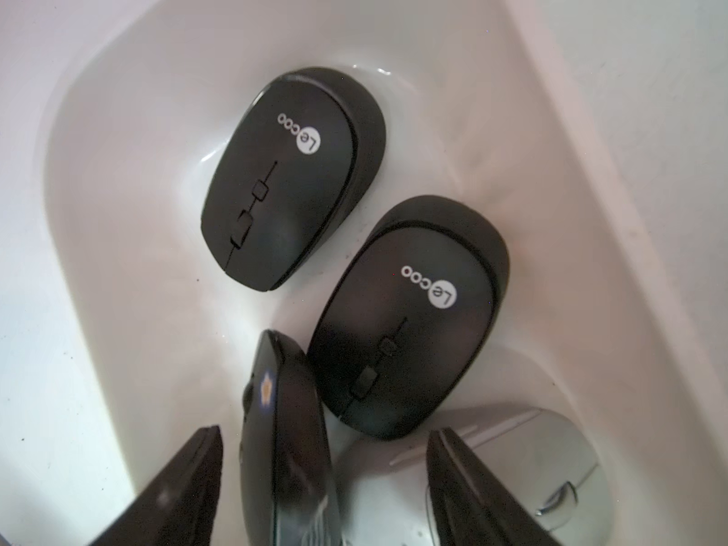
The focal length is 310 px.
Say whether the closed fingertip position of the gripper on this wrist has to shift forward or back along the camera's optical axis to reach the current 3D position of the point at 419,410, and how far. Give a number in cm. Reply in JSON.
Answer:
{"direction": "forward", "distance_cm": 2.3}

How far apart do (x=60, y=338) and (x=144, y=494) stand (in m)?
0.186

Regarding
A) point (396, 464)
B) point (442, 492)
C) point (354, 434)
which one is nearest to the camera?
point (442, 492)

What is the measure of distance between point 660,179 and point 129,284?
0.224 m

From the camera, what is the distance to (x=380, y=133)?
0.131 m

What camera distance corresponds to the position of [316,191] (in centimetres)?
12.1

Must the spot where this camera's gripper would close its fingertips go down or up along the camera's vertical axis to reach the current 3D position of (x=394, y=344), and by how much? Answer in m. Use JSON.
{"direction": "up", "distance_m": 0.025}

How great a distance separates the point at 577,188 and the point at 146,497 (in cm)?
17.4

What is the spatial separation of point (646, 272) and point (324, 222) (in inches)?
5.11

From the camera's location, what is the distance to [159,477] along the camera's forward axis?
68 millimetres

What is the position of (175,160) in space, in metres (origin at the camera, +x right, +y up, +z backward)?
(-0.105, 0.058, -0.160)

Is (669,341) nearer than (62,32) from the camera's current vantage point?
Yes

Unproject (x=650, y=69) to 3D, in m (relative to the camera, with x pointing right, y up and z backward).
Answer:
(0.111, 0.075, -0.133)

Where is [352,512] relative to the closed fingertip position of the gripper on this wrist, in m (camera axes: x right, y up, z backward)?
(0.005, -0.031, -0.017)

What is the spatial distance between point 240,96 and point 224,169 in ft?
0.165

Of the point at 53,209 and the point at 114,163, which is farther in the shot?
the point at 114,163

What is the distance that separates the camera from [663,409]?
5.31 inches

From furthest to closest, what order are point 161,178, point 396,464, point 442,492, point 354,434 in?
point 161,178, point 354,434, point 396,464, point 442,492

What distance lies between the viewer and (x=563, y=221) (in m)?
0.138

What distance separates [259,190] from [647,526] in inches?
7.96

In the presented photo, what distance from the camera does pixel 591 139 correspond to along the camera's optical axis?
0.447 ft

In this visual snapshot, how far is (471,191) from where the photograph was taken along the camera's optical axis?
0.142 meters

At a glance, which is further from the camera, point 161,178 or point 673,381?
point 161,178

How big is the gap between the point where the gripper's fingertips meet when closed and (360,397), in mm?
27

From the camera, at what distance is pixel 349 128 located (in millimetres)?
118

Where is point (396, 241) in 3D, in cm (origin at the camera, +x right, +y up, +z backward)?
(1.1, 1.1, -11.7)

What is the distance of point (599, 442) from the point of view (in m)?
0.138
